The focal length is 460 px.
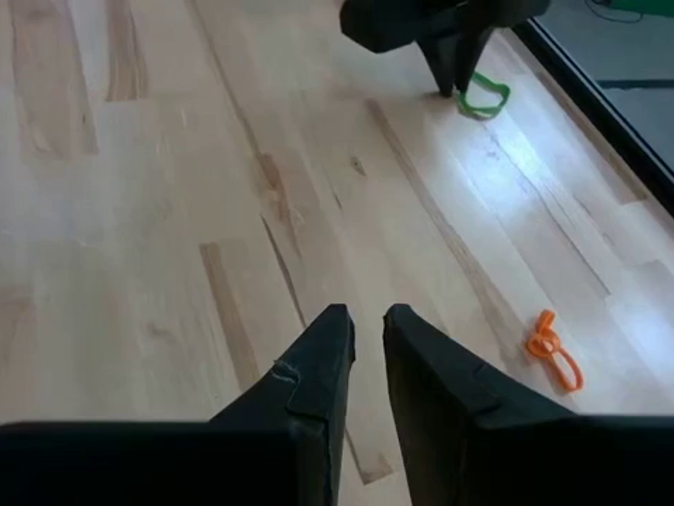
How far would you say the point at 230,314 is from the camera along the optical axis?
25.5 cm

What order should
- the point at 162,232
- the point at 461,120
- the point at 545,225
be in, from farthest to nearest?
the point at 461,120 → the point at 545,225 → the point at 162,232

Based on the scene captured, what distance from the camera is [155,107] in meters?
0.32

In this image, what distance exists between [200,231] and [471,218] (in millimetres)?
196

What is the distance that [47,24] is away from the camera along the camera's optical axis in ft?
1.11

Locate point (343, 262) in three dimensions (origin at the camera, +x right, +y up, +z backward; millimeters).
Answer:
(4, -6, -293)

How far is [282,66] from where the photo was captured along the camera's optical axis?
382 mm

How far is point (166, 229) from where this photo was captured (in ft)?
0.89

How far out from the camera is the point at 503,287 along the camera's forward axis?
0.32 metres

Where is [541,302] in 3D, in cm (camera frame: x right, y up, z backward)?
(14.1, -3.4, -31.7)

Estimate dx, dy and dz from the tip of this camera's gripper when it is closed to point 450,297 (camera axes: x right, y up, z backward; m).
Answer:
(0.065, -0.011, -0.191)

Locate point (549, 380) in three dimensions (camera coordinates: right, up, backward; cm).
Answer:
(13.2, -7.9, -28.5)

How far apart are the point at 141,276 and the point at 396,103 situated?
0.26 meters

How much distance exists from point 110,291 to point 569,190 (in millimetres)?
361

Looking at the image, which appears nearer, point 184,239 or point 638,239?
point 184,239

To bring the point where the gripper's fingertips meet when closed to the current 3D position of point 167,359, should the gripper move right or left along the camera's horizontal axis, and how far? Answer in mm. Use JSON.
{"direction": "left", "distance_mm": 96}

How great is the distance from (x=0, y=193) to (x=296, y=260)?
17.5cm

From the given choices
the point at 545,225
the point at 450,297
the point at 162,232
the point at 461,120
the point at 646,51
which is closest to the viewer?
the point at 162,232

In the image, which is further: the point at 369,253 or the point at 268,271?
the point at 369,253

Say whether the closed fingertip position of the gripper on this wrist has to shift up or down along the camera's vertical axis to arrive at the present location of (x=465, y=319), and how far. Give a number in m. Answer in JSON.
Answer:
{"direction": "down", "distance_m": 0.025}

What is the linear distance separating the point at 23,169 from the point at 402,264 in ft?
0.79

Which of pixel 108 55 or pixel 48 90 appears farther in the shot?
pixel 108 55

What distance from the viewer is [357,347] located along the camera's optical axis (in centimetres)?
26.4

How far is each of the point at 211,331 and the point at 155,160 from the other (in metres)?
0.12

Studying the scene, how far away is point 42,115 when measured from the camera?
0.29m

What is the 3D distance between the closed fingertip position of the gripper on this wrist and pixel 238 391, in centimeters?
14.8

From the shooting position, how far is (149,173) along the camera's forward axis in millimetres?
290
